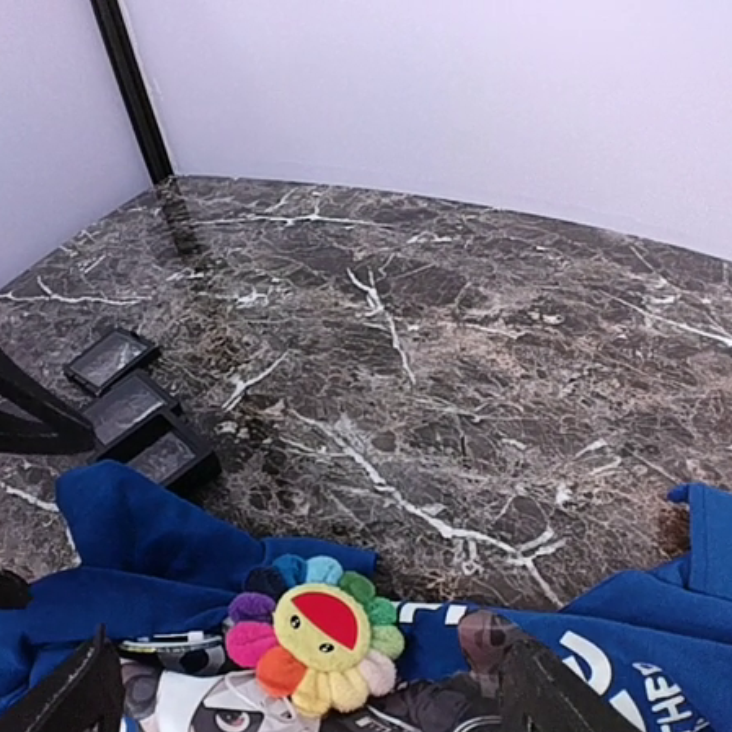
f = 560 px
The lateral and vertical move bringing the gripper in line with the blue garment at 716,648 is fifteen centimetres to the right and seven centimetres down.
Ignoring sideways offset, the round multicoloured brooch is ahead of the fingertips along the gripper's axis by eight centimetres.
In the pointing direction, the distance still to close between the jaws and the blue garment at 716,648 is four centimetres.
